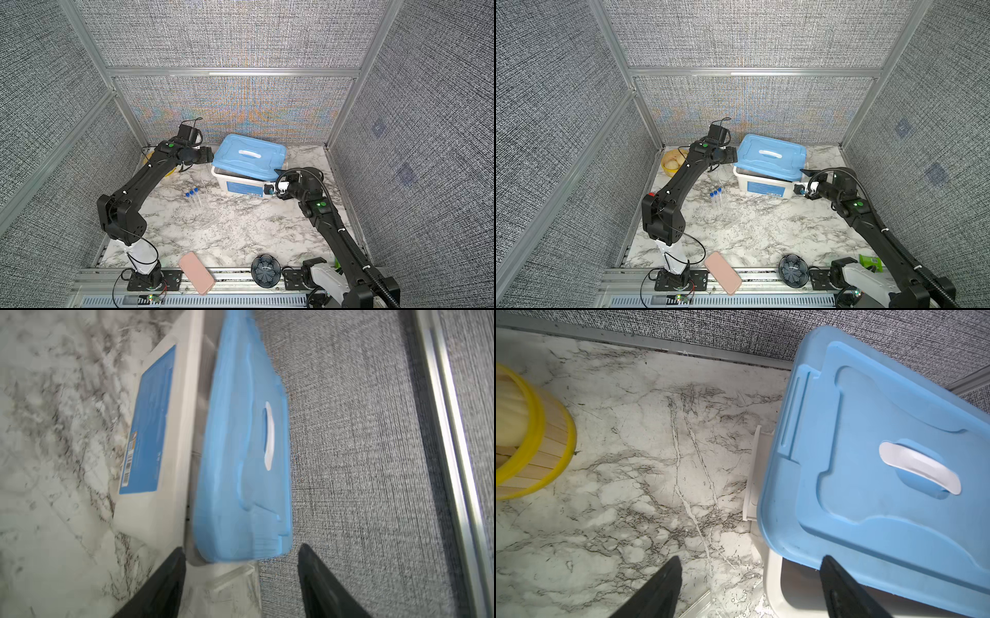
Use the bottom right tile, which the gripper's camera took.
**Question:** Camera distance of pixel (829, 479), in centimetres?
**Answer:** 16.1 centimetres

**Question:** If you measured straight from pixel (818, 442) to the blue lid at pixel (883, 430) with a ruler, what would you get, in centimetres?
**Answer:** 8.8 centimetres

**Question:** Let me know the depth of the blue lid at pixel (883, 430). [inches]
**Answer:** 7.5 inches

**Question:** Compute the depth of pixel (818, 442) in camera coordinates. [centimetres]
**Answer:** 16.2 centimetres

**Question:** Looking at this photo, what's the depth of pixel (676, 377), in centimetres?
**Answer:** 32.3 centimetres

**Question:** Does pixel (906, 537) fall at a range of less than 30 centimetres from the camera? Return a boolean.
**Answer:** true

